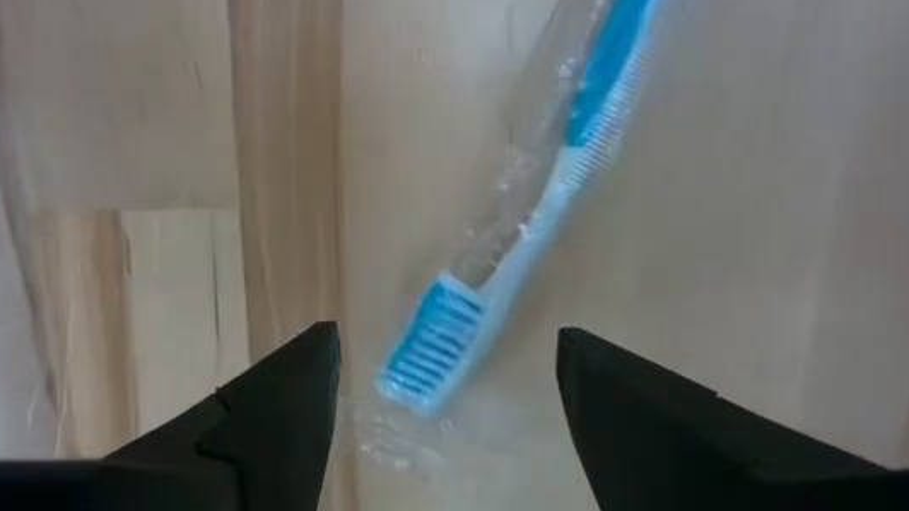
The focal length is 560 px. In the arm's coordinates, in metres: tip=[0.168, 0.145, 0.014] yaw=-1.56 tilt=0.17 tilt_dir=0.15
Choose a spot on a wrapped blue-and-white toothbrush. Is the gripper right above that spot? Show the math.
Wrapped blue-and-white toothbrush: pixel (523, 264)
Where the gripper would land: (448, 337)
Offset right in the image ≈ 0.015 m
Offset up in the image ≈ 0.015 m
Image right, in the arm's axes = (cos(yaw), sin(yaw)) = (cos(-1.56), sin(-1.56)) = (0.011, -1.000)
Image up, in the arm's axes = (-sin(yaw), cos(yaw)) = (1.000, 0.011)
Move = offset right * image right + offset up * image up = 0.015 * (0.011, -1.000) + 0.015 * (1.000, 0.011) = (0.015, -0.015) m
New position = tip + move = (0.168, 0.145) + (0.015, -0.015) = (0.183, 0.130) m
Distance to move = sqrt(0.015^2 + (-0.015)^2) = 0.021 m
Lined up (within 0.02 m)? 0.021 >= 0.02, so no
